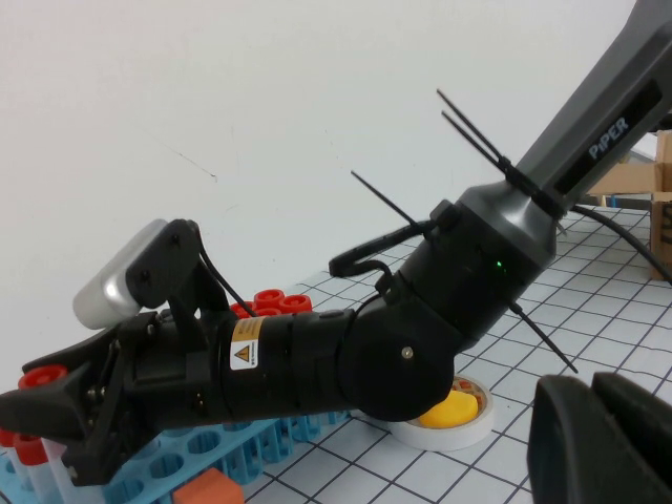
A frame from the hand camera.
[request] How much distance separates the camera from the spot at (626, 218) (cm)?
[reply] 103.0 centimeters.
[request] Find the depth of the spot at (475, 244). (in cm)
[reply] 35.2 centimeters.
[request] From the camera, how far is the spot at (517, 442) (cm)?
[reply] 52.0 centimeters.
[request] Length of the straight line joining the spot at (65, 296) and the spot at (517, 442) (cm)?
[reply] 46.5 centimeters.
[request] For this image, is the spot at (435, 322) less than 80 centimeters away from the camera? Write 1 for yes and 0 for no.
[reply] 1
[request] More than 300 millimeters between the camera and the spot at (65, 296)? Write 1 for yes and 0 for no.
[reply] 1
